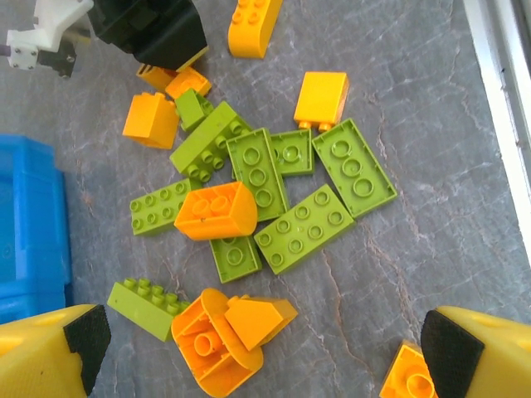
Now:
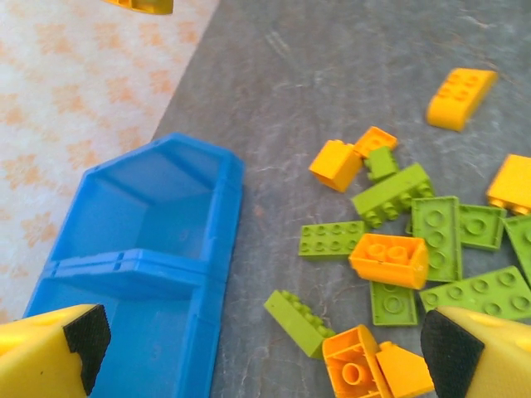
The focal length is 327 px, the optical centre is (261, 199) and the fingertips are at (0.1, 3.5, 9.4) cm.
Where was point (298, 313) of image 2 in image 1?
[143, 300]
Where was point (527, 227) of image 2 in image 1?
[331, 142]
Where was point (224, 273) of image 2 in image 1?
[57, 282]
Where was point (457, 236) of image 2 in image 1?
[275, 169]
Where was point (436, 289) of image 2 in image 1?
[266, 229]
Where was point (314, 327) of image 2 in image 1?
[162, 309]
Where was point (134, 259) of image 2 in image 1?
out of view
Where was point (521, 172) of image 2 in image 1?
[317, 88]
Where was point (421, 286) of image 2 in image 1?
[252, 230]
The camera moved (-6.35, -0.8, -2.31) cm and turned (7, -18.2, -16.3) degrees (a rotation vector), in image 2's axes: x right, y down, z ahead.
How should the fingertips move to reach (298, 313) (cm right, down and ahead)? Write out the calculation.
Match in image 1: (143, 300)
Lens distortion: small
With the camera's turn undone = (143, 300) rotated by (-7, 18.2, 16.3) degrees = (220, 314)
Disparity in x = 220 − 298 = -78 px
Pixels from centre = 220 − 261 = -41 px
Depth = (focal length × move right − pixels from centre × move ahead) ÷ disparity = (327 × (-6.35) − (-41) × (-2.31)) ÷ (-78) = (-2076.45 − 94.71) ÷ (-78) = -2171.16 ÷ (-78) = 27.8 cm
Right of the camera = (x − centre x) × depth ÷ focal length = (298 − 261) × 27.8 ÷ 327 = 3.1 cm
Down from the camera = (y − centre y) × depth ÷ focal length = (313 − 199) × 27.8 ÷ 327 = 9.7 cm
From the fingertips = (right, down, depth) − fingertips = (3.1, 9.7, 27.8) − (0.1, 3.5, 9.4) = (3.0, 6.2, 18.4) cm
Would the fingertips close on that exact spot? no
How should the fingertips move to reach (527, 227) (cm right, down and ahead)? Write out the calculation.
Match in image 1: (331, 142)
Lens distortion: small
With the camera's turn undone = (331, 142) rotated by (-7, 18.2, 16.3) degrees = (459, 218)
Disparity in x = 459 − 527 = -68 px
Pixels from centre = 459 − 261 = 198 px
Depth = (focal length × move right − pixels from centre × move ahead) ÷ disparity = (327 × (-6.35) − 198 × (-2.31)) ÷ (-68) = (-2076.45 − (-457.38)) ÷ (-68) = -1619.07 ÷ (-68) = 23.8 cm
Right of the camera ≈ 19.6 cm
Down from the camera ≈ 2.0 cm
From the fingertips = (right, down, depth) − fingertips = (19.6, 2.0, 23.8) − (0.1, 3.5, 9.4) = (19.5, -1.5, 14.4) cm
Would the fingertips close on that exact spot? no
